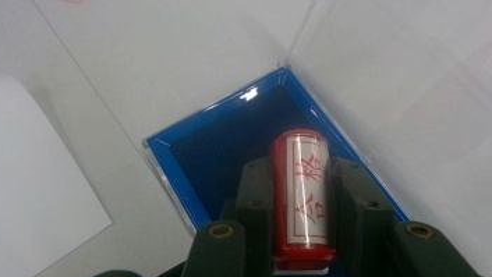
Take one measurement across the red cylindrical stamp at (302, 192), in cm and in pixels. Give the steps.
Physical size ≈ 4.2 cm
Endpoints: (301, 129), (304, 269)
Apparent size = √((304 − 301)² + (269 − 129)²) = 140 px
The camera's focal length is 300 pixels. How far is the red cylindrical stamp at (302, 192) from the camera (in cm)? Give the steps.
Depth = focal length × physical size ÷ apparent size = 300 × 4.2 ÷ 140 = 9.0 cm
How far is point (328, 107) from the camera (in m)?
0.173
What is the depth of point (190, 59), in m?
0.183
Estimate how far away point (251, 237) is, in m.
0.076
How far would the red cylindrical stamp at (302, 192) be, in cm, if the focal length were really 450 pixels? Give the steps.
Depth = focal length × physical size ÷ apparent size = 450 × 4.2 ÷ 140 = 13.5 cm
